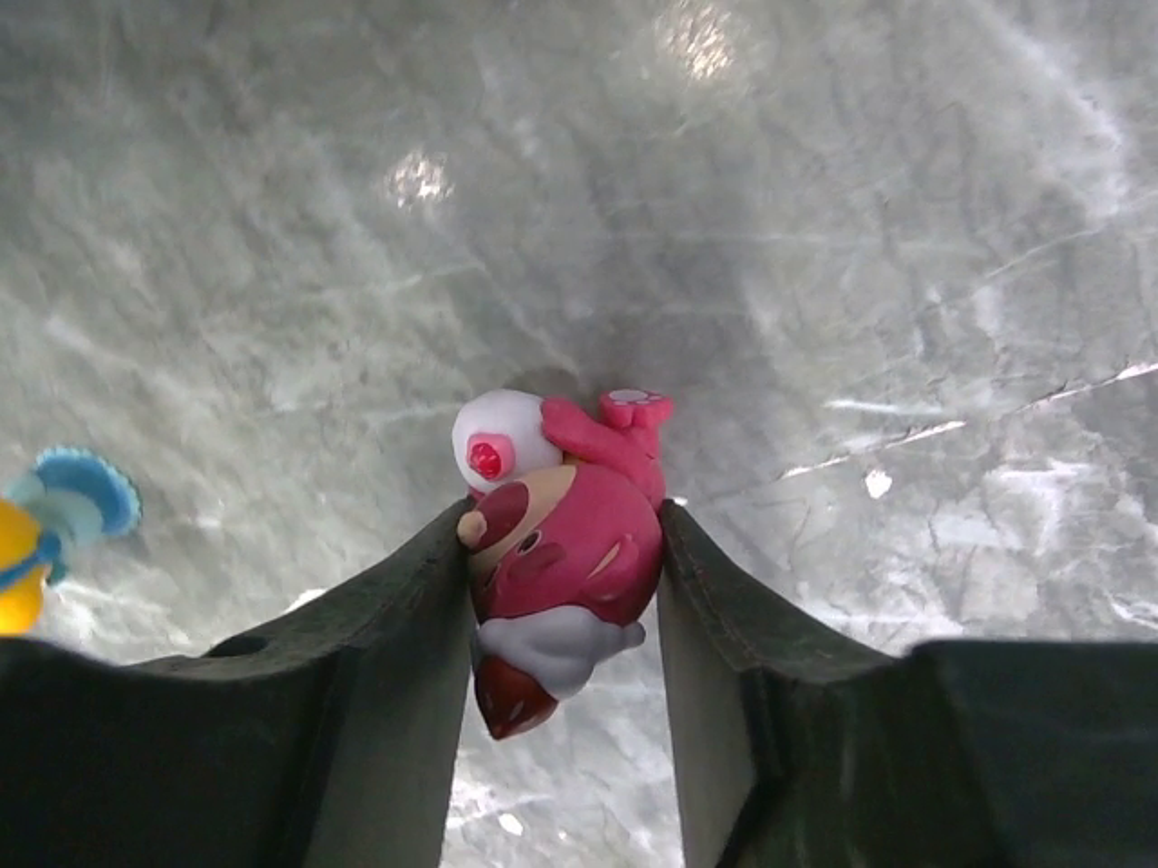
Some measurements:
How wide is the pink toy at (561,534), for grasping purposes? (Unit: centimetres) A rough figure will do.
3 centimetres
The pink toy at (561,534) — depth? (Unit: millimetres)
119 millimetres
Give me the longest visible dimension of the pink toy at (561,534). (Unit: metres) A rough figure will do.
0.06 metres
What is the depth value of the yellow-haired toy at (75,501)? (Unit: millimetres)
164 millimetres
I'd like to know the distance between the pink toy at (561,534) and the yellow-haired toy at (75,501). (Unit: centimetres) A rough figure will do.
12 centimetres
